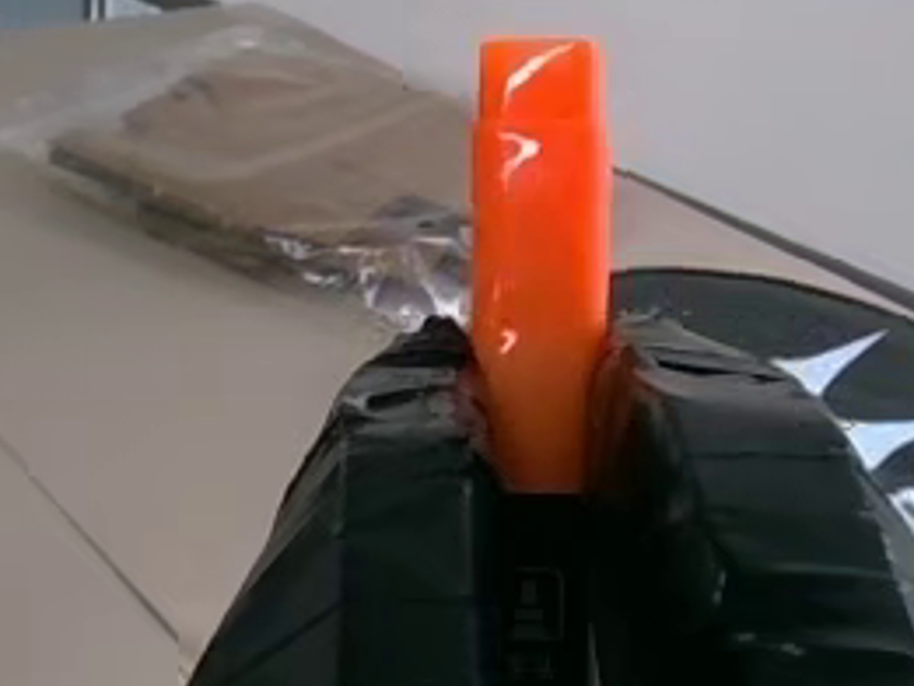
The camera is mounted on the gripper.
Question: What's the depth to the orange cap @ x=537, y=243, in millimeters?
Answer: about 93 mm

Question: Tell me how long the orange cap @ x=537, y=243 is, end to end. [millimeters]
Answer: about 32 mm

